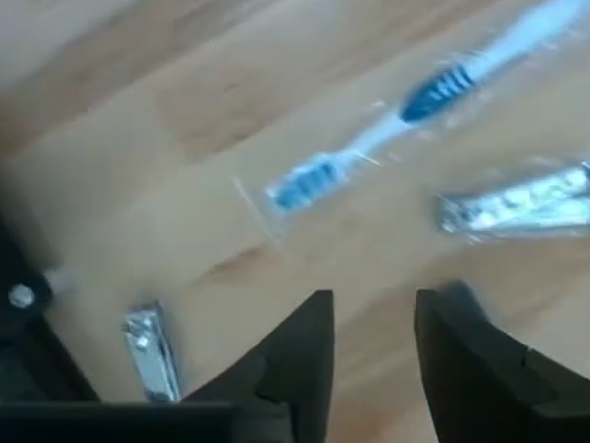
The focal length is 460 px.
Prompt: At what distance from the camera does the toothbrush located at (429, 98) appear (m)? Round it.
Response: Around 0.19m.

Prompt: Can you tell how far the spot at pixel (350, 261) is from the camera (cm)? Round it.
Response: Maybe 21cm.

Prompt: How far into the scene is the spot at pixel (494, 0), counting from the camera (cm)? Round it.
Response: Around 19cm.

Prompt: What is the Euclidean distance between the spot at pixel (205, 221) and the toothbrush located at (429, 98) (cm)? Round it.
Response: Roughly 11cm.

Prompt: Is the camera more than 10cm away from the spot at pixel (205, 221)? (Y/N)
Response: Y

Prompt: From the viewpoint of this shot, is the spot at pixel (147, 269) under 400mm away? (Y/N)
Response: Y

